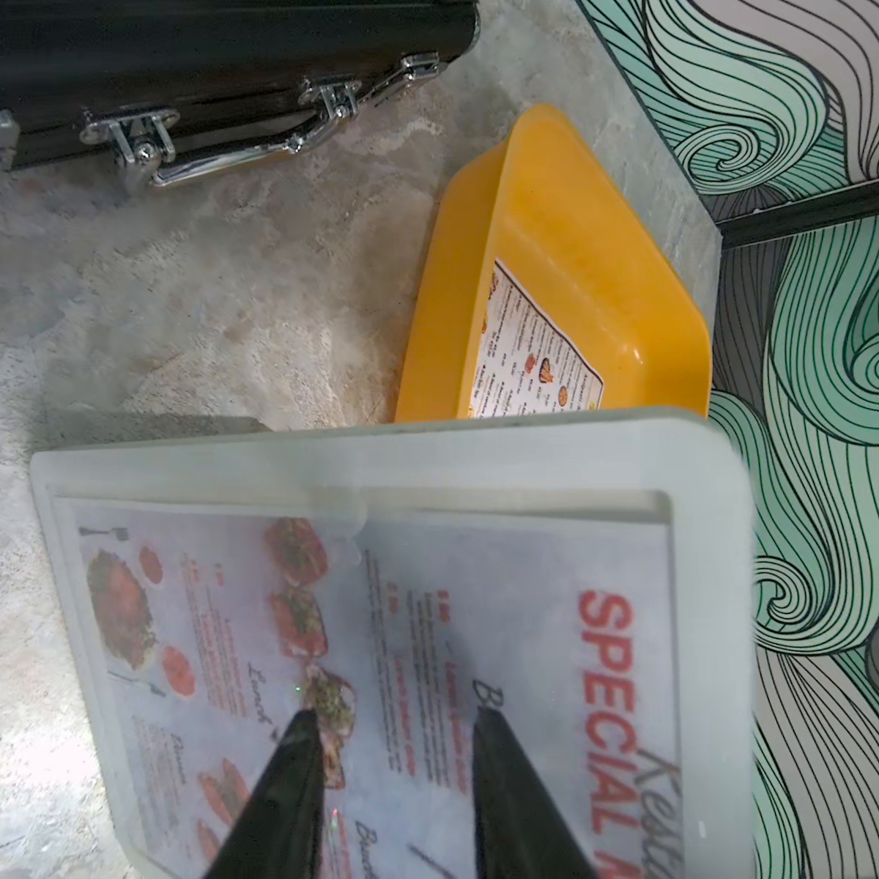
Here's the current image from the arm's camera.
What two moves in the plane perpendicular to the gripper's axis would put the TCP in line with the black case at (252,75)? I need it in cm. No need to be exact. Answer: 5 cm left and 12 cm up
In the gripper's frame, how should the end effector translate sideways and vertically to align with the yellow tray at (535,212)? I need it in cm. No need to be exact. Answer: 10 cm right and 7 cm up
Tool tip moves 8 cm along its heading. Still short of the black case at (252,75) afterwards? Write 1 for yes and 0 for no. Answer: 1
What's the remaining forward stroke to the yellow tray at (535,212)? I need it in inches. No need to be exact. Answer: Around 13 in
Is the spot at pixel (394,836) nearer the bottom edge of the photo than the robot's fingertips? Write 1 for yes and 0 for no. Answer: 1
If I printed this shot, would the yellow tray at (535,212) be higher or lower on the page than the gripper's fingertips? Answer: Higher
